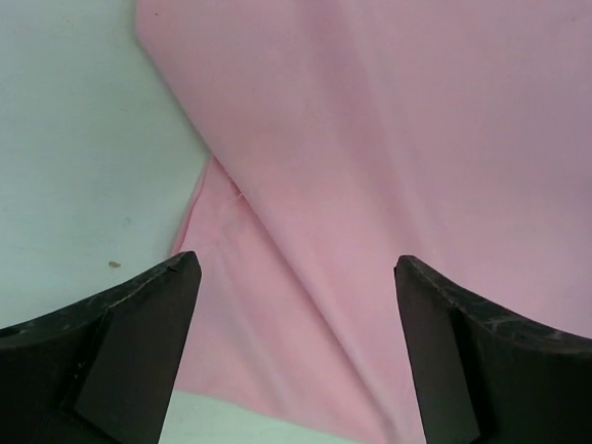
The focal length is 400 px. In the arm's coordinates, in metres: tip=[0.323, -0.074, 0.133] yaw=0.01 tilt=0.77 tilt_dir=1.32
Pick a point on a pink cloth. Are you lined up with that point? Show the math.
Pink cloth: pixel (444, 116)
Where the gripper would land if lowered vertically: (260, 219)
Error right in the picture ≈ 0.128 m
Error up in the picture ≈ 0.068 m
Picture right, in the arm's axes = (cos(yaw), sin(yaw)) = (cos(0.01), sin(0.01)) = (1.000, 0.010)
Picture up, in the arm's axes = (-sin(yaw), cos(yaw)) = (-0.010, 1.000)
Move = error right · picture right + error up · picture up = 0.128 · (1.000, 0.010) + 0.068 · (-0.010, 1.000) = (0.127, 0.069) m
New position = tip + move = (0.323, -0.074) + (0.127, 0.069) = (0.450, -0.005) m
Distance to move = √(0.127² + 0.069²) = 0.145 m
Lined up (within 0.02 m)? 0.145 ≥ 0.02, so no
